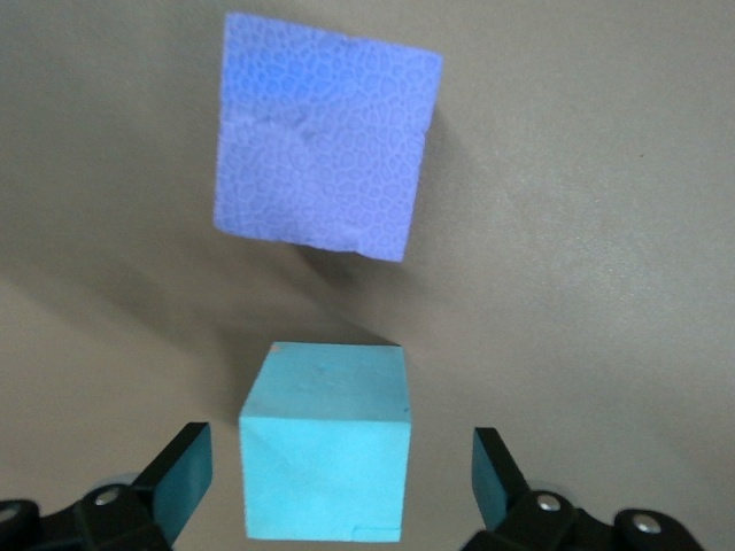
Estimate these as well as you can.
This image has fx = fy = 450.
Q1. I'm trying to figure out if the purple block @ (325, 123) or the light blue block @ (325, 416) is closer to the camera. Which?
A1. The purple block

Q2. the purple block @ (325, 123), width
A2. 55 millimeters

